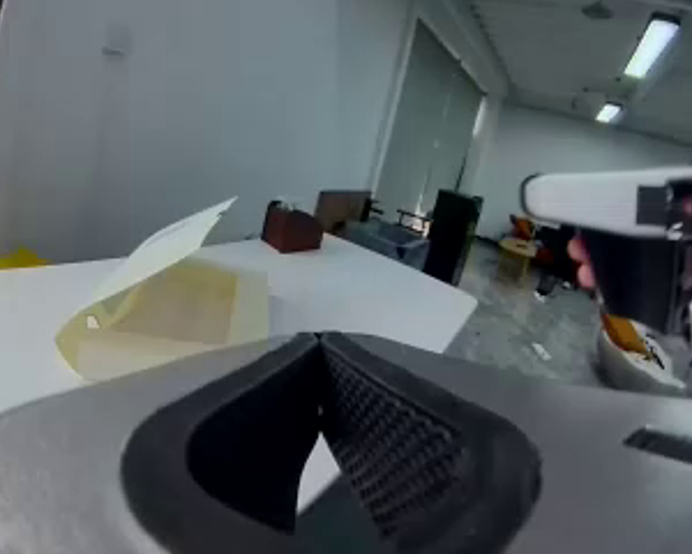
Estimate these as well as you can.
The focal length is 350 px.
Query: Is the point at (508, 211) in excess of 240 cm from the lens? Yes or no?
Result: Yes
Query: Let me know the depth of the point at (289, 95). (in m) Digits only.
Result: 1.502
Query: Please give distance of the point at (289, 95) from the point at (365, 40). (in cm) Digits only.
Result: 75.9
